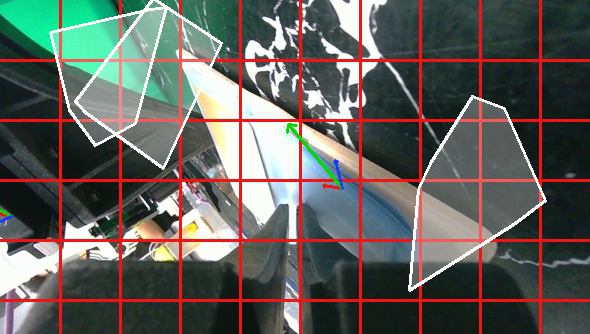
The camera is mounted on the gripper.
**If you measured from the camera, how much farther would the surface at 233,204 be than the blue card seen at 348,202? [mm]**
251 mm

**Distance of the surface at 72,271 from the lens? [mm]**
33 mm

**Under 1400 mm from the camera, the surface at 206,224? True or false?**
true

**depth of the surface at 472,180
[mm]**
64 mm

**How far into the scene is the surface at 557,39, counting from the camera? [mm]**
39 mm

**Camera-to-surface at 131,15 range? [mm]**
191 mm

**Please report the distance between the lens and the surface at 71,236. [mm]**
357 mm

